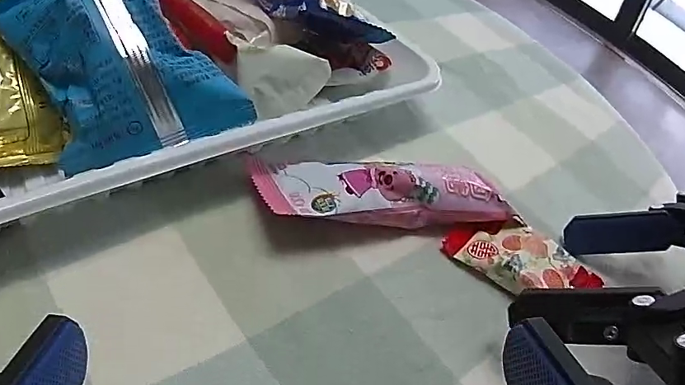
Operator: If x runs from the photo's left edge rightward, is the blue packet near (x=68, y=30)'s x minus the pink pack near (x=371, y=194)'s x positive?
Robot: No.
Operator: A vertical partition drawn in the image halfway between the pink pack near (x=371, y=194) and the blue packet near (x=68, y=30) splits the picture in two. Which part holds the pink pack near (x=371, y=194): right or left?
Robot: Right.
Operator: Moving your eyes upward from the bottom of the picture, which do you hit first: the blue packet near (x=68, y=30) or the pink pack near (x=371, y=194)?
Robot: The pink pack.
